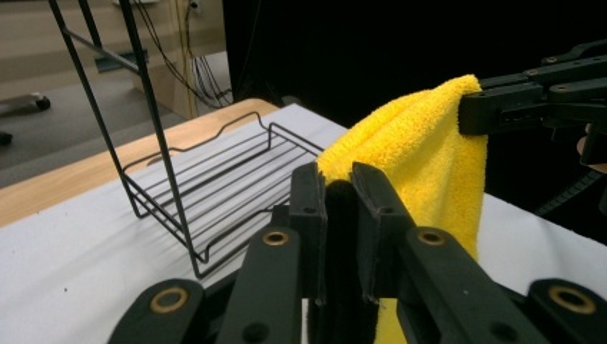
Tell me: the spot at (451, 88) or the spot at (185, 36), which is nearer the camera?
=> The spot at (451, 88)
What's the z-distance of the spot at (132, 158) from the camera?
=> 435 mm
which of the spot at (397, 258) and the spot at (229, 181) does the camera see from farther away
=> The spot at (229, 181)
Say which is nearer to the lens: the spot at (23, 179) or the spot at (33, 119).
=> The spot at (23, 179)
